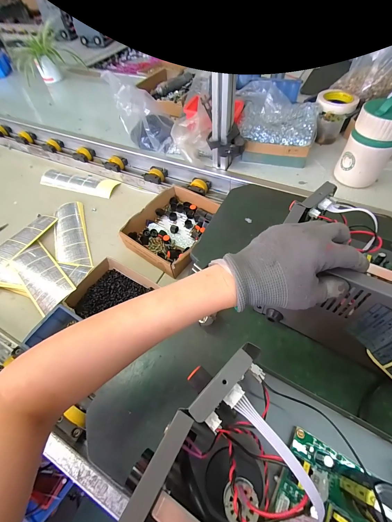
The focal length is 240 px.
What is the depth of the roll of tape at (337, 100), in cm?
67.3
